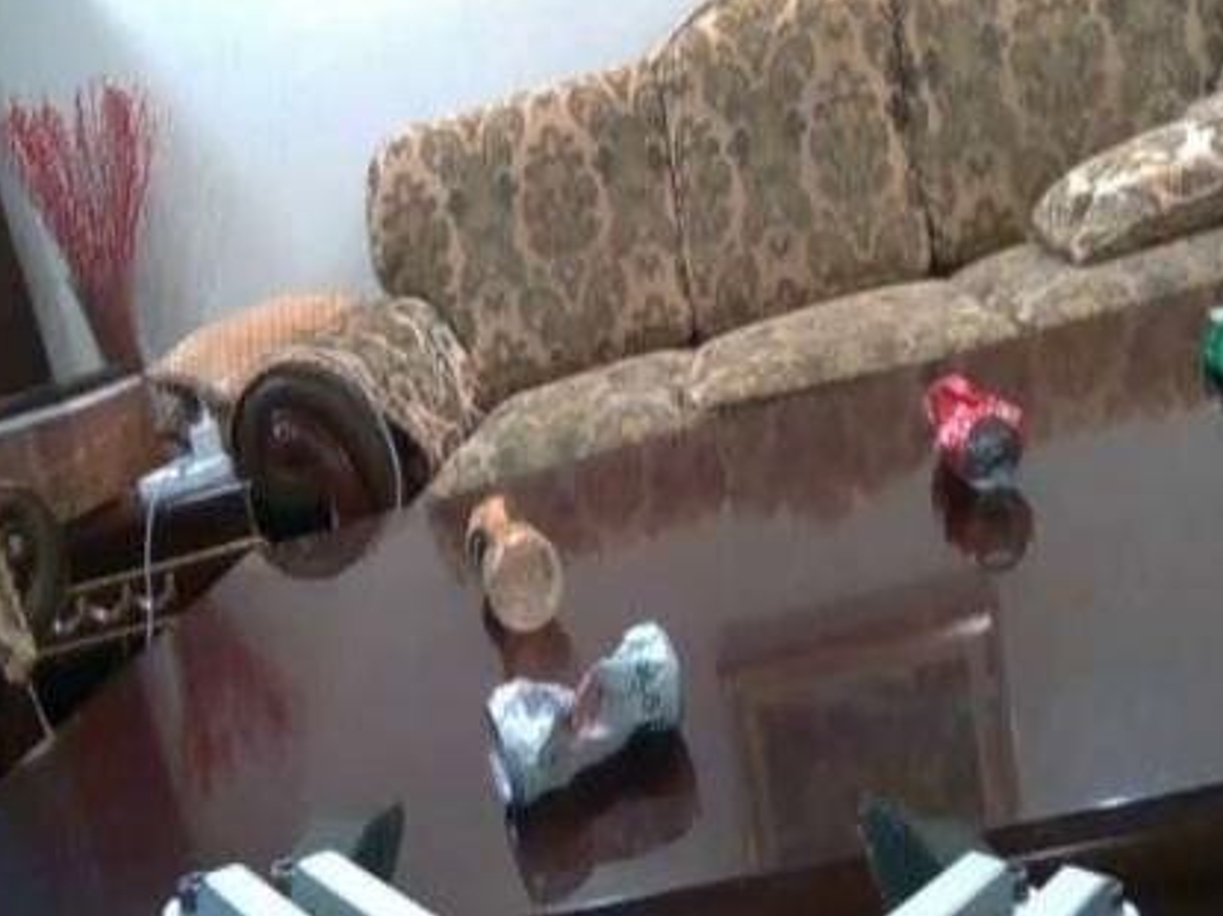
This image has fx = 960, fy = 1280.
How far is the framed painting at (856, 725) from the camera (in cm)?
56.0
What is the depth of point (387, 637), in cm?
93.3
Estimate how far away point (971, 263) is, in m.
2.086
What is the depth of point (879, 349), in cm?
163.7
